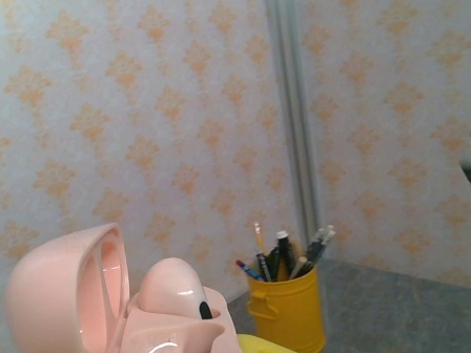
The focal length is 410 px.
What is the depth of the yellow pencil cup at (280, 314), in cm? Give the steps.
Actual size ≈ 8.5 cm
Edges: (255, 318), (320, 310)
Size in pixels = √((320 − 255)² + (318 − 310)²) = 65 px
Distance from the camera = focal length × actual size ÷ size in pixels = 410 × 8.5 ÷ 65 = 53.6 cm
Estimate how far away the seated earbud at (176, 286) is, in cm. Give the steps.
Actual size ≈ 1.3 cm
Edges: (142, 282), (203, 290)
Size in pixels = √((203 − 142)² + (290 − 282)²) = 62 px
Distance from the camera = focal length × actual size ÷ size in pixels = 410 × 1.3 ÷ 62 = 8.6 cm
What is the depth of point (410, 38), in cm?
61.5
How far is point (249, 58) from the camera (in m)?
0.748
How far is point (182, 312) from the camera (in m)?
0.080
